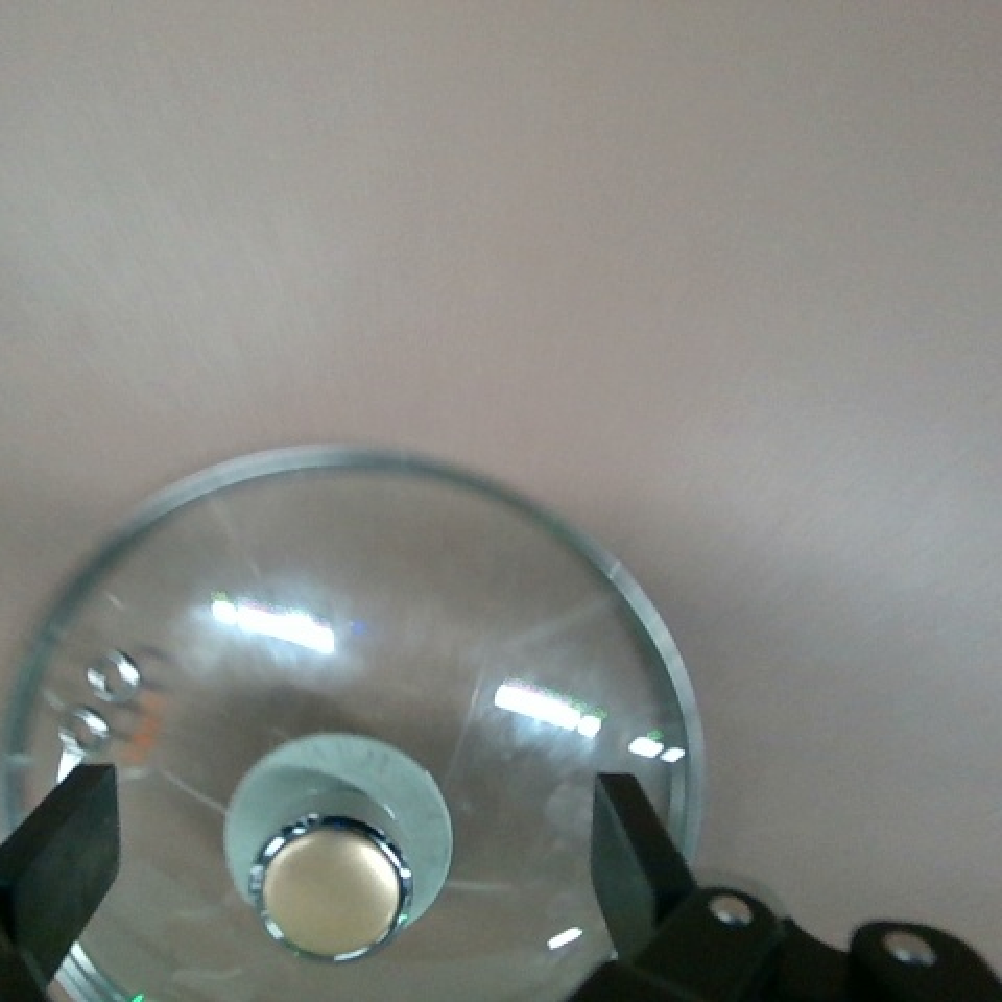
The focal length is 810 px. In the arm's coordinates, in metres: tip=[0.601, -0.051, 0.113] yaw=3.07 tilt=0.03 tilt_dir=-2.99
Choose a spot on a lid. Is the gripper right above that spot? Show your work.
Lid: at (360, 606)
Where the gripper would land: (368, 665)
Error right in the picture ≈ -0.002 m
Error up in the picture ≈ 0.021 m
Picture right, in the arm's axes = (cos(yaw), sin(yaw)) = (cos(3.07), sin(3.07)) = (-0.997, 0.072)
Picture up, in the arm's axes = (-sin(yaw), cos(yaw)) = (-0.072, -0.997)
Move = error right · picture right + error up · picture up = -0.002 · (-0.997, 0.072) + 0.021 · (-0.072, -0.997) = (0.000, -0.021) m
New position = tip + move = (0.601, -0.051) + (0.000, -0.021) = (0.601, -0.072) m
Length of the move = √(0.000² + (-0.021)²) = 0.021 m
Lined up (within 0.02 m)? 0.021 ≥ 0.02, so no
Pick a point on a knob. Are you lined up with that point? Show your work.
Knob: at (332, 888)
Where the gripper would land: (368, 665)
Error right in the picture ≈ -0.010 m
Error up in the picture ≈ -0.046 m
Picture right, in the arm's axes = (cos(yaw), sin(yaw)) = (cos(3.07), sin(3.07)) = (-0.997, 0.072)
Picture up, in the arm's axes = (-sin(yaw), cos(yaw)) = (-0.072, -0.997)
Move = error right · picture right + error up · picture up = -0.010 · (-0.997, 0.072) + (-0.046) · (-0.072, -0.997) = (0.013, 0.045) m
New position = tip + move = (0.601, -0.051) + (0.013, 0.045) = (0.614, -0.006) m
Length of the move = √(0.013² + 0.045²) = 0.047 m
Lined up (within 0.02 m)? 0.047 ≥ 0.02, so no
